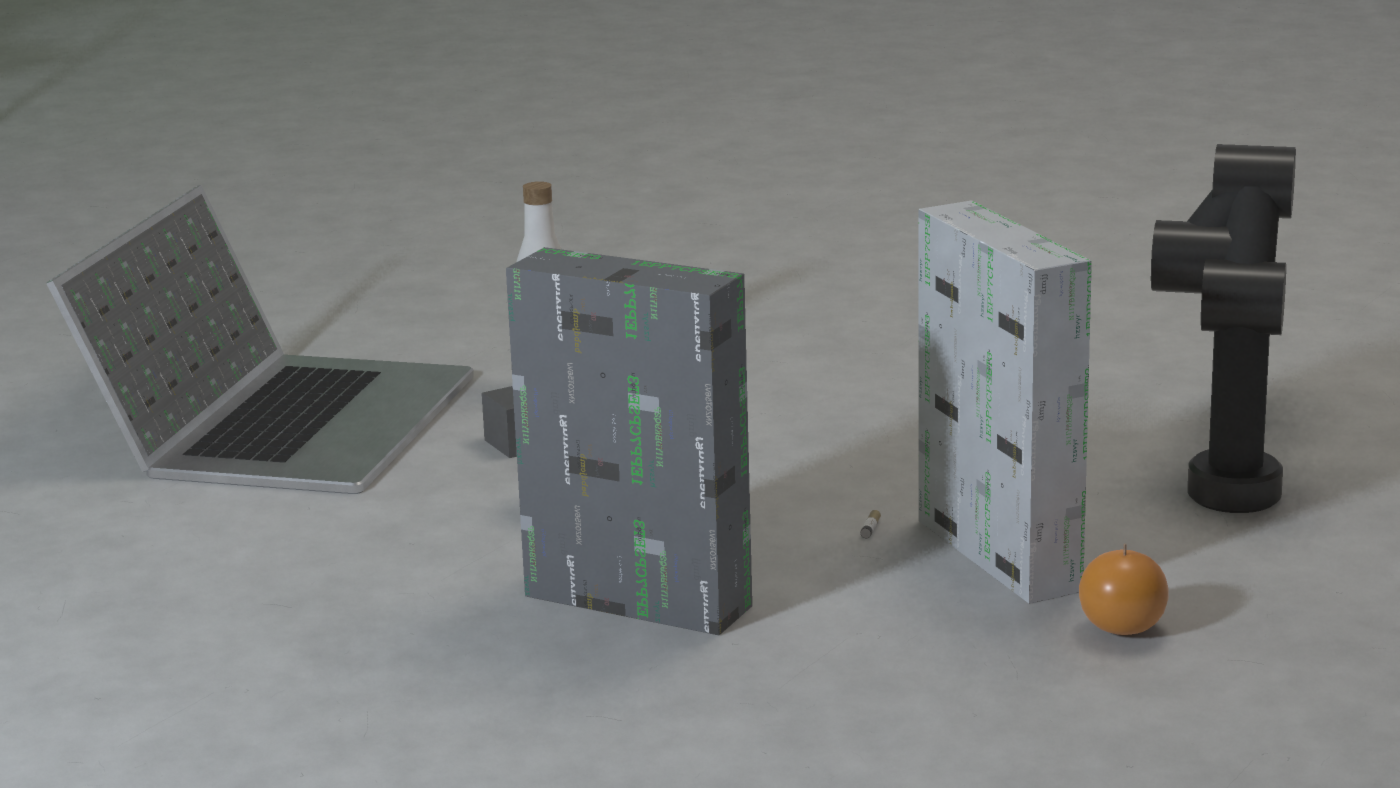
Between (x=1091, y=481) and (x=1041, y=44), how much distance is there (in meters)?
1.86

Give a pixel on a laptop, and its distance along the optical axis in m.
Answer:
(231, 368), 2.764 m

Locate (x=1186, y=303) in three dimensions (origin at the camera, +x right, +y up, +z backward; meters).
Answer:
(0.562, 0.105, -2.981)

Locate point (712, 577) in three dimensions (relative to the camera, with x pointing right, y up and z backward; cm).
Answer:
(1.1, -15.5, -218.3)

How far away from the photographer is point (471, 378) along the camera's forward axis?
280.8 centimetres

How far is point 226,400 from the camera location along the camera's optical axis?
2736 mm

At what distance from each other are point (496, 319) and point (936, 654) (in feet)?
3.27

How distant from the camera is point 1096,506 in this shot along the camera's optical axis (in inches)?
95.94

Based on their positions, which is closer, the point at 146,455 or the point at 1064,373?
the point at 1064,373

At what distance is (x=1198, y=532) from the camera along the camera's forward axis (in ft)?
7.79

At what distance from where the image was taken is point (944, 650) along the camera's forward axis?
2162 millimetres

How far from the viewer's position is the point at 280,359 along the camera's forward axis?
9.370ft

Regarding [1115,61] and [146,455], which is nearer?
[146,455]

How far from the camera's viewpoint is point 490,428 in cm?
262.0

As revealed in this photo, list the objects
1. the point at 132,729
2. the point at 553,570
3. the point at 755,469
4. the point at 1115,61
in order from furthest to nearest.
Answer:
the point at 1115,61, the point at 755,469, the point at 553,570, the point at 132,729

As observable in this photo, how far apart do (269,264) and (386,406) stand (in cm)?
58.4

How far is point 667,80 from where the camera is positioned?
4.07m

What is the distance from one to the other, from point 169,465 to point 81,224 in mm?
939
